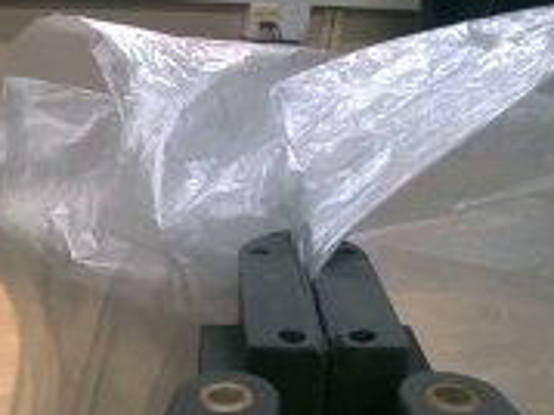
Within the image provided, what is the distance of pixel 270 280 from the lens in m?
0.095

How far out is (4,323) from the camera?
441 mm

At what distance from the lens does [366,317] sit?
86 millimetres

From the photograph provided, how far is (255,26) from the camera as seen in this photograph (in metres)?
1.611

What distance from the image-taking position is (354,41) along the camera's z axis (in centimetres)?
177.2

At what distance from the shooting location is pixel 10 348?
1.373ft

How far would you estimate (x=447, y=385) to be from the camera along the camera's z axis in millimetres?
73

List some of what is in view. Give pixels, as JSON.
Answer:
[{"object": "bag", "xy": [499, 190]}]

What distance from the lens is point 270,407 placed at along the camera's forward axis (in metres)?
0.068
